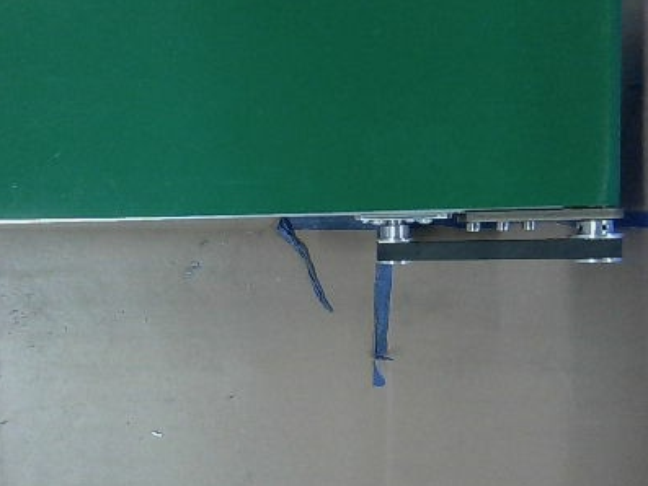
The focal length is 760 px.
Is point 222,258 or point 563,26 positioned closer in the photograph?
point 563,26

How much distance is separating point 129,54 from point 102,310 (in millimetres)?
161

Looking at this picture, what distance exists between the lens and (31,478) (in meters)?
0.464

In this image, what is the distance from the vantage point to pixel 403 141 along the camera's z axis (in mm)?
398

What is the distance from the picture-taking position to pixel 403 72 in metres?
0.399

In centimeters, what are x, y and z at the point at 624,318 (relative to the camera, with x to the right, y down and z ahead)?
(18.0, 4.6, 47.3)

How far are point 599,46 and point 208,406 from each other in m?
0.298

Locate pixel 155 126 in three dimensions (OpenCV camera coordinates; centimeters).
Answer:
(-8.8, -6.1, 39.5)

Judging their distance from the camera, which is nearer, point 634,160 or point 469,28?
point 469,28

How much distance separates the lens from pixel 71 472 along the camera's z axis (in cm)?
46.5

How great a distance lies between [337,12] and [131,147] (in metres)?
0.126

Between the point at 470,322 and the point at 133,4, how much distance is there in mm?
266

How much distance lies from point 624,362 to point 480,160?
0.560ft

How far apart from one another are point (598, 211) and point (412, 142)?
9.9 cm

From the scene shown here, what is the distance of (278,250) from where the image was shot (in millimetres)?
467

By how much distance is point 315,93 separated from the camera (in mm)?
398

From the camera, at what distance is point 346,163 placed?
0.397 metres

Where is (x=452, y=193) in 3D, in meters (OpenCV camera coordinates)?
(0.065, -0.025, 0.398)

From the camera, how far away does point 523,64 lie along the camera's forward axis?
400 millimetres

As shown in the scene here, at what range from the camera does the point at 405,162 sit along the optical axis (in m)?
0.398
